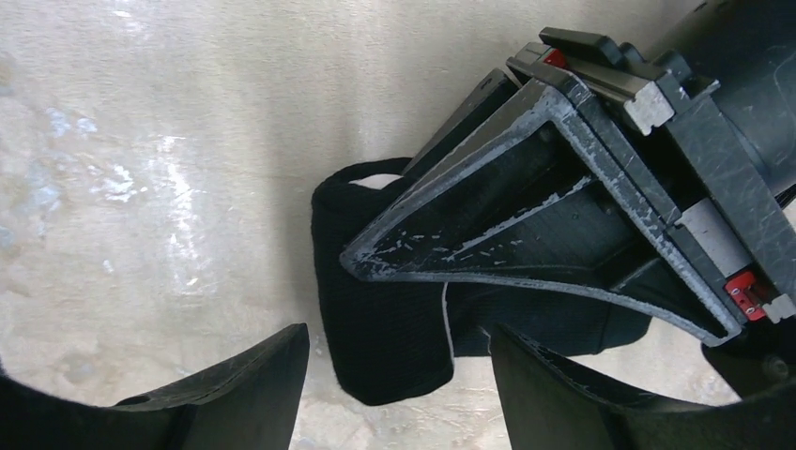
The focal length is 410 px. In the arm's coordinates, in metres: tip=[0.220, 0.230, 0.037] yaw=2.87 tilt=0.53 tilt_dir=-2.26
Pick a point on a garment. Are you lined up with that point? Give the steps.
Garment: pixel (399, 325)
Spot straight below the gripper: (398, 330)
Gap right in the picture ≈ -0.001 m
Gap up in the picture ≈ 0.002 m
Picture right, in the arm's axes = (cos(yaw), sin(yaw)) = (cos(2.87), sin(2.87)) = (-0.963, 0.268)
Picture up, in the arm's axes = (-sin(yaw), cos(yaw)) = (-0.268, -0.963)
Move = gap right × picture right + gap up × picture up = -0.001 × (-0.963, 0.268) + 0.002 × (-0.268, -0.963) = (0.000, -0.002) m
New position = tip + move = (0.220, 0.230) + (0.000, -0.002) = (0.220, 0.228) m
Length of the move = √(0.000² + (-0.002)²) = 0.002 m
Lined up (within 0.02 m)? 0.002 < 0.02, so yes
